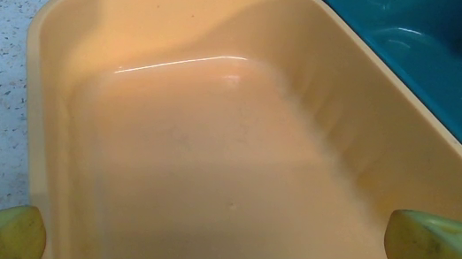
> As a diptych made by cutting this image in two, which panel omits the part of the dark teal plastic tray @ (421, 32), right or left?
left
> If this image were split down the middle into two tiles, which tile would lack the part of the dark teal plastic tray @ (421, 32), right or left?
left
